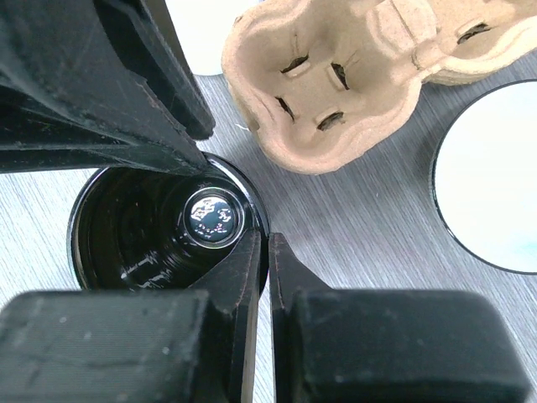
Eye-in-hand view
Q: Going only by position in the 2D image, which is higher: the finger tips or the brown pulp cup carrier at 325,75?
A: the brown pulp cup carrier at 325,75
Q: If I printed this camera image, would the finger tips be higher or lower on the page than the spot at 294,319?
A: higher
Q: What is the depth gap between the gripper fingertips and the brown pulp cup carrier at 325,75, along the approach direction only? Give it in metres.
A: 0.133 m
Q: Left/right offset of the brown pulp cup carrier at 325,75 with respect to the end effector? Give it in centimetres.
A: right 4.1 cm
